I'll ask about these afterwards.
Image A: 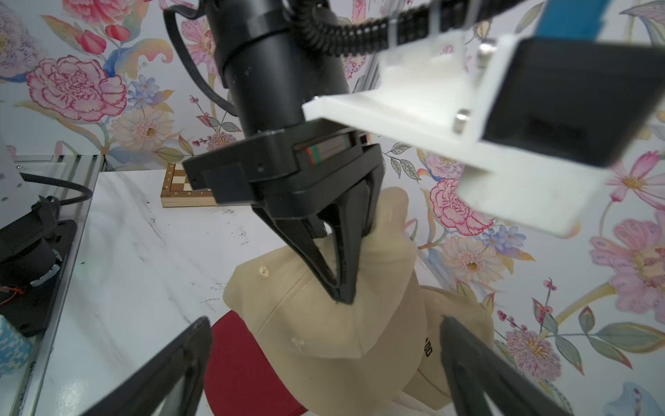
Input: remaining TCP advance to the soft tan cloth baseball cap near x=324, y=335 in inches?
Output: ~1.4 inches
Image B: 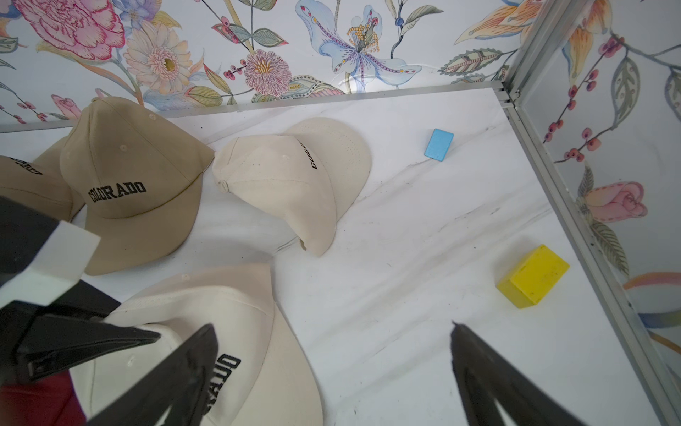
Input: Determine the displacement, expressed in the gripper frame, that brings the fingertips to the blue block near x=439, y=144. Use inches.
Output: Right 6.2 inches, up 0.2 inches and forward 11.6 inches
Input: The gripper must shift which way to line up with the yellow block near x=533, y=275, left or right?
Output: Right
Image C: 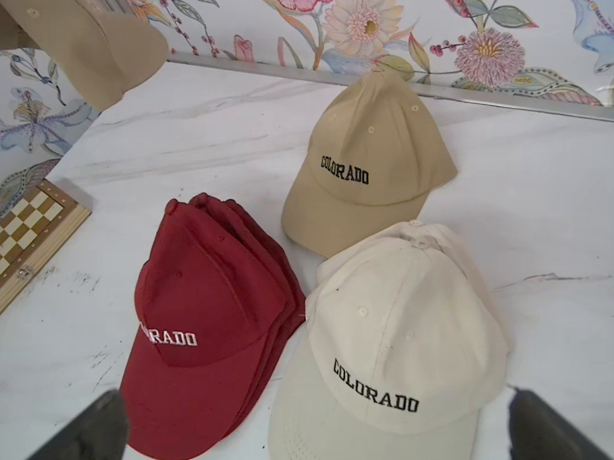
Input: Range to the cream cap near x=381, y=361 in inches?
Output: ~12.3 inches
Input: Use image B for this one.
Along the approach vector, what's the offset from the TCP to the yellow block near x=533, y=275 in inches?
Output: ~5.1 inches
